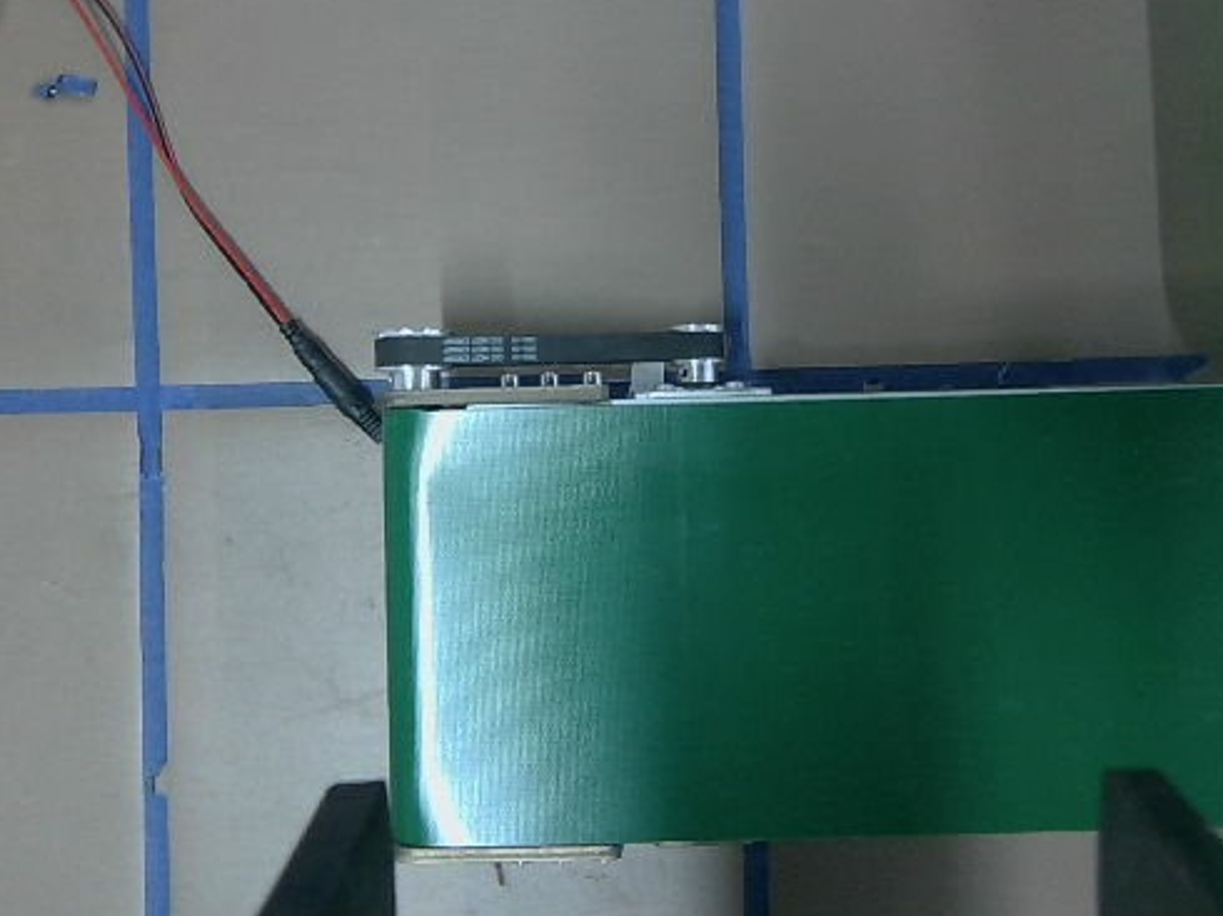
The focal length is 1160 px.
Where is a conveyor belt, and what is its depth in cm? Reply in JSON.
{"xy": [887, 607], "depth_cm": 39.2}
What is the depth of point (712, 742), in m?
0.39
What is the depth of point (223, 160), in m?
0.47
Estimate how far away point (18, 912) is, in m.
0.47
